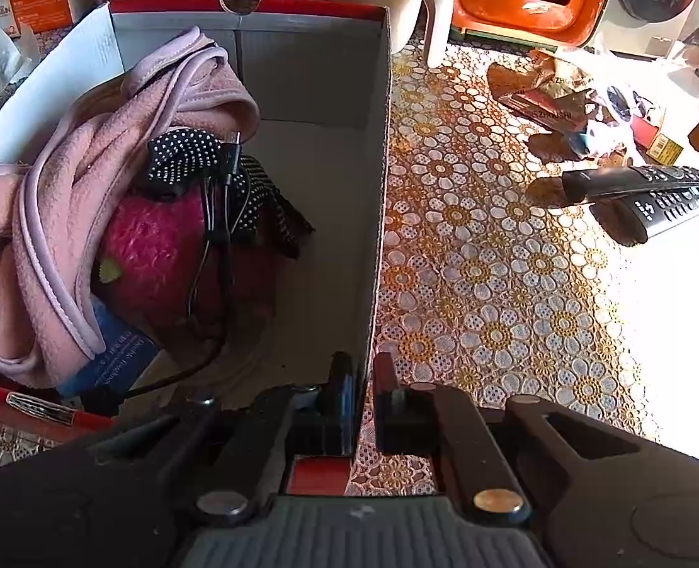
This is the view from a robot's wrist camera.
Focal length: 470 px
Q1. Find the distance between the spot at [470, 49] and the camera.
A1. 43.0 centimetres.

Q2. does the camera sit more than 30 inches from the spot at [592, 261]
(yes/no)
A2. No.

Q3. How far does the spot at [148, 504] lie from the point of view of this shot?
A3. 5.5 centimetres.

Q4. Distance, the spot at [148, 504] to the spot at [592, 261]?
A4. 31.2 centimetres.

